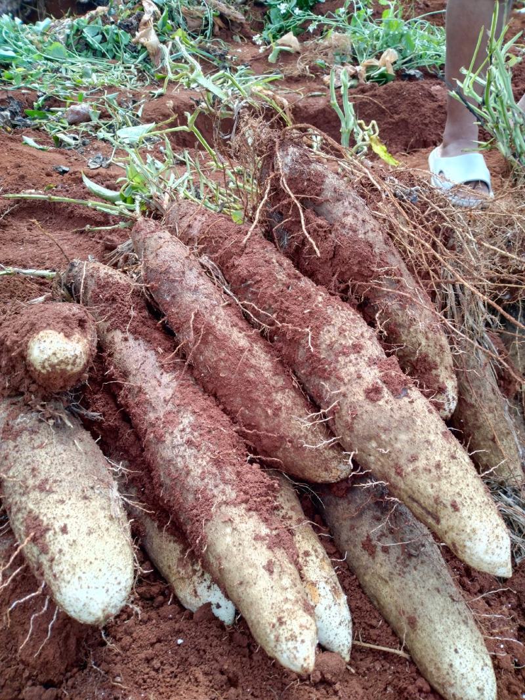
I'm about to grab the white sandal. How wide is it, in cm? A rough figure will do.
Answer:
10 centimeters
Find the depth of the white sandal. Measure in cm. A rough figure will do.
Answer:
132 centimeters
